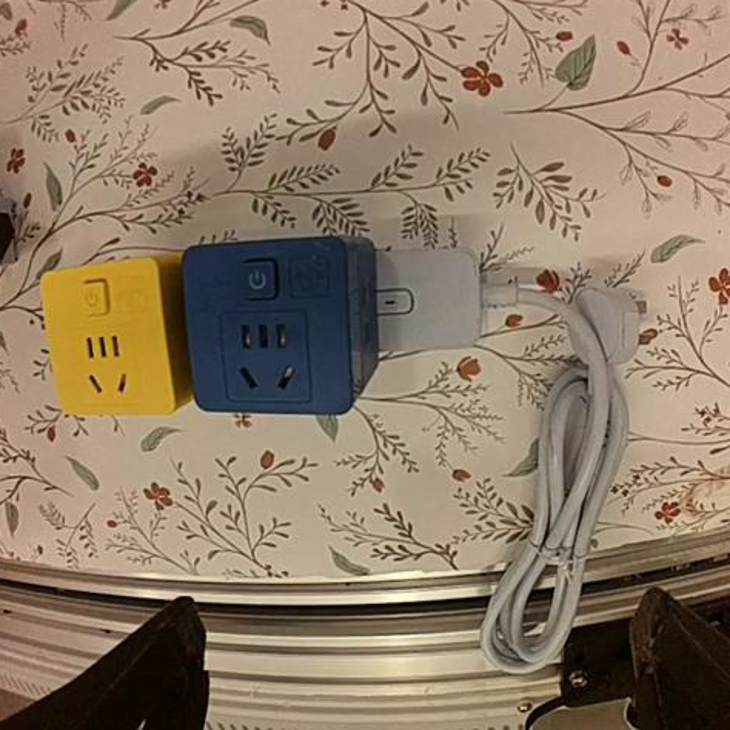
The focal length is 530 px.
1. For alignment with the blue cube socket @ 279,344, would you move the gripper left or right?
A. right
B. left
B
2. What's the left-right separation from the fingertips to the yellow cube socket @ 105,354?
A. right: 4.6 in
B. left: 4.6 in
B
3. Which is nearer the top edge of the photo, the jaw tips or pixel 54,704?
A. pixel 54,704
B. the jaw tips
B
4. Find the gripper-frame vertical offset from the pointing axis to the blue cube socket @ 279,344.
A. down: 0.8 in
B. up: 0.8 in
B
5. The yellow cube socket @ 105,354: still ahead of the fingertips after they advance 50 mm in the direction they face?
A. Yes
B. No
A
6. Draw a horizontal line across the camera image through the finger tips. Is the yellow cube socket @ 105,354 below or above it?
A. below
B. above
B
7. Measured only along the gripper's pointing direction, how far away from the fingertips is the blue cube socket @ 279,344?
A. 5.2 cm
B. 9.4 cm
B
